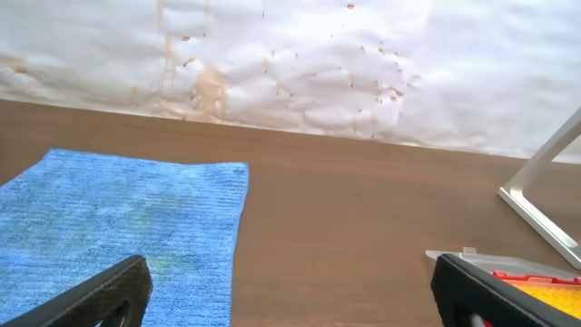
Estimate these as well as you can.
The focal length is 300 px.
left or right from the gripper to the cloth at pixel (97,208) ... left
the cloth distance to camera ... 0.350 meters
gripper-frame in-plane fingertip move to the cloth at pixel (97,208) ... 0.239 meters to the left, 0.129 meters down
